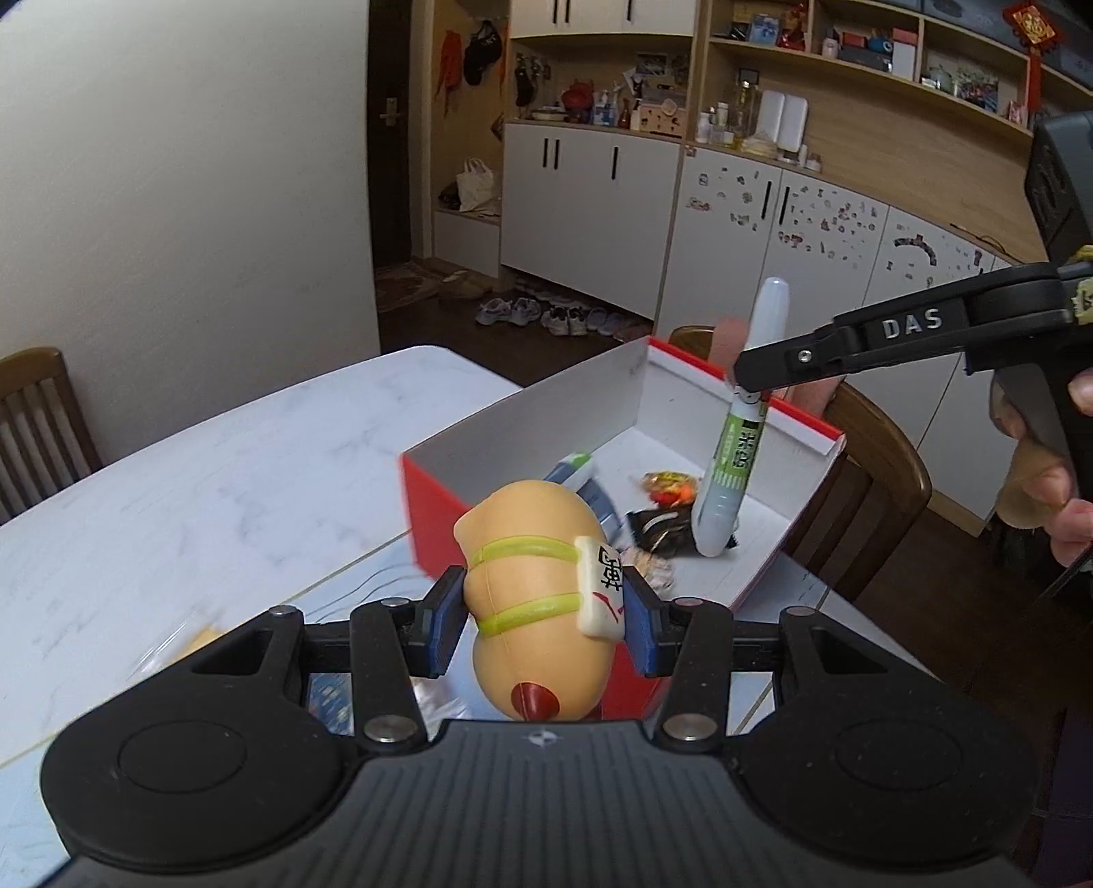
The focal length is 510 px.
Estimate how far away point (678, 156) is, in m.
1.681
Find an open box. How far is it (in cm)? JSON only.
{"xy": [526, 423], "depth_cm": 39.9}
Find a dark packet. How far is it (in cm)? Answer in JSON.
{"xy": [659, 529], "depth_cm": 39.1}
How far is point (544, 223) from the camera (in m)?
2.302
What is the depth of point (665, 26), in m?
1.402
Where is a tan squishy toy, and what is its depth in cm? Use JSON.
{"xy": [540, 601], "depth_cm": 12.5}
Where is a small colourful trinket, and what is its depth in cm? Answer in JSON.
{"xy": [669, 485], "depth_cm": 44.4}
